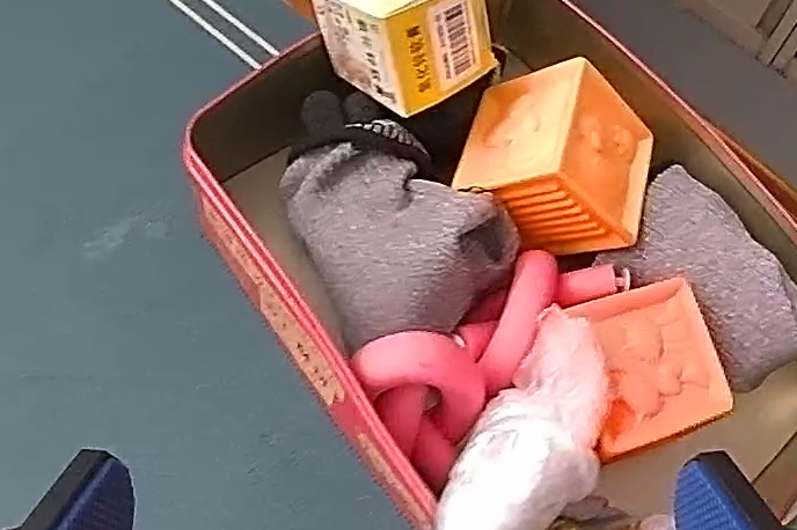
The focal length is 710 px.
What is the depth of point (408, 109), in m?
0.26
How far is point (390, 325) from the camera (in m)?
0.24
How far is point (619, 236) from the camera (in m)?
0.26
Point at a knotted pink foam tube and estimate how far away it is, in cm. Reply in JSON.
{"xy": [470, 363], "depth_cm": 22.7}
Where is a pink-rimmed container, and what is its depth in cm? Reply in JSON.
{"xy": [239, 139], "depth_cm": 28.6}
